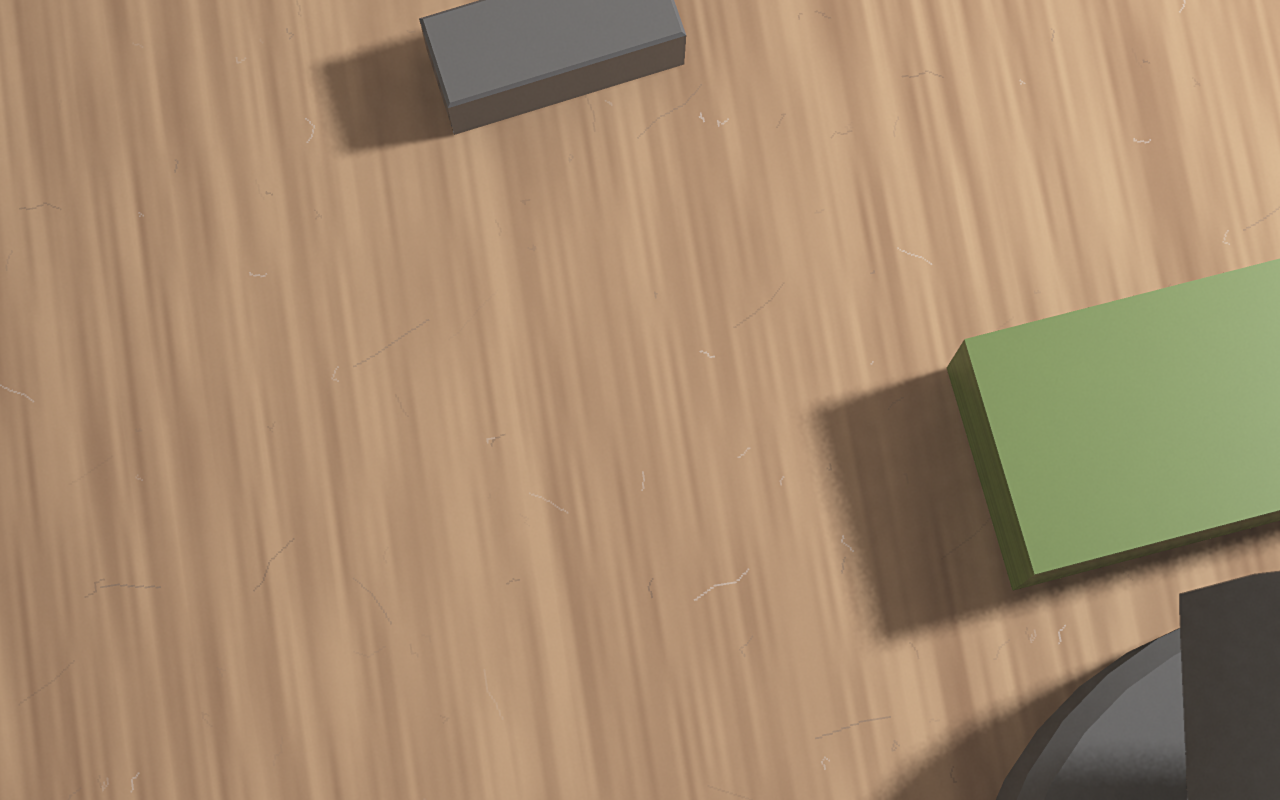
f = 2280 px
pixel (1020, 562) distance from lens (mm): 446
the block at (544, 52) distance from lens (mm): 464
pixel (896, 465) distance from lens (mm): 466
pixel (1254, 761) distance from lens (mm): 311
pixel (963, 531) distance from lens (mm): 463
